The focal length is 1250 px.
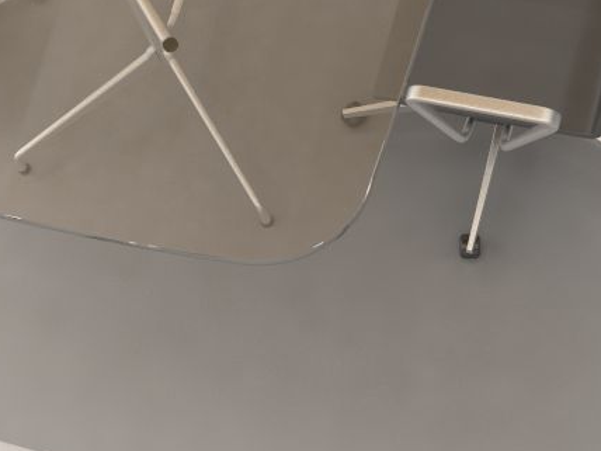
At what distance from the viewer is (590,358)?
9.19 ft

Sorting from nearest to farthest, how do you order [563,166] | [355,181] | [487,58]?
[355,181] → [487,58] → [563,166]

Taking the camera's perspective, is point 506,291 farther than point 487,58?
Yes

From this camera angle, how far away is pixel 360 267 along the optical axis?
2.94 m

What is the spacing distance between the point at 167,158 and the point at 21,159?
286mm

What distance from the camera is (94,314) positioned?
2.99 m

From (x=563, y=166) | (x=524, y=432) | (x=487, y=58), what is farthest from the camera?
(x=563, y=166)

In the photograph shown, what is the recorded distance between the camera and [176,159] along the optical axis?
230 centimetres

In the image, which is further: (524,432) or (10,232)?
(10,232)

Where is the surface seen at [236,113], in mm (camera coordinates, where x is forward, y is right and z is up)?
(2310, -119, 205)

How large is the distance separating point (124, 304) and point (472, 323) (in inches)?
32.5

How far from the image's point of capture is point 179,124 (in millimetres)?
2320

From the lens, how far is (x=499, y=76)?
258 centimetres

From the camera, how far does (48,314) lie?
9.87 feet

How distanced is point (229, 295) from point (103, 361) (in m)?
0.34

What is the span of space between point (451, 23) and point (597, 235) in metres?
0.62

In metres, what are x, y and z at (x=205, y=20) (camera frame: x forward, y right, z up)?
(2.38, -0.18, 0.38)

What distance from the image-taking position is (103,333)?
2974 millimetres

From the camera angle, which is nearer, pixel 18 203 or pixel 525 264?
pixel 18 203

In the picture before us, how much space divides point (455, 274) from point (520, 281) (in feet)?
0.47

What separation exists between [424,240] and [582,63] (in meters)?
0.58

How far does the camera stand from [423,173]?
9.80ft

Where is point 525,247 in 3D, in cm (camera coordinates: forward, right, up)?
(290, 51, -5)
